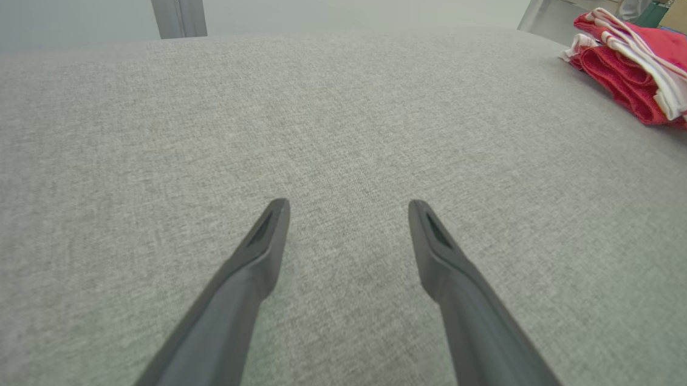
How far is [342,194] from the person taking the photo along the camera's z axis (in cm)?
13.3

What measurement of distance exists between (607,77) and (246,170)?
0.34 metres

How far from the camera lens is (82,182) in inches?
4.60

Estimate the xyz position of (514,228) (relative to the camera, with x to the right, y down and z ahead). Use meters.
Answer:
(0.080, 0.016, 0.137)

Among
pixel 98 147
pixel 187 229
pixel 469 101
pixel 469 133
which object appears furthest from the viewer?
pixel 469 101

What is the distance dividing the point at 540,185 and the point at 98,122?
0.768 ft

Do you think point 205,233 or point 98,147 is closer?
point 205,233

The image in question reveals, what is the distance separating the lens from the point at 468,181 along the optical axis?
0.15 m

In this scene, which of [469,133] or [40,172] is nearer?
[40,172]

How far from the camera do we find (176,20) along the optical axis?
48.0 cm

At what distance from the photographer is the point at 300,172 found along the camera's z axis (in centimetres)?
13.9

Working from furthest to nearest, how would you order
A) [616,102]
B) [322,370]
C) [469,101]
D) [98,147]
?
1. [616,102]
2. [469,101]
3. [98,147]
4. [322,370]

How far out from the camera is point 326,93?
19.3 cm

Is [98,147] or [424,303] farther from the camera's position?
[98,147]

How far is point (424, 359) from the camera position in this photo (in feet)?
0.31

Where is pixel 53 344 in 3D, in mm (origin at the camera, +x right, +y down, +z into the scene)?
(-82, 43, 79)

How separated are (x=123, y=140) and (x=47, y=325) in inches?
3.38

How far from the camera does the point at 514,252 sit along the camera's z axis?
127mm

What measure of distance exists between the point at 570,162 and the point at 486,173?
70 millimetres

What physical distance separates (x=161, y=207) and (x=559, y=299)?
0.529ft

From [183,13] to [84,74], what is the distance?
393 mm

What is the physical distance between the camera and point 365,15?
0.64 metres

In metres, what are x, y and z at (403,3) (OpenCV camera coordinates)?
(0.139, -0.432, 0.663)
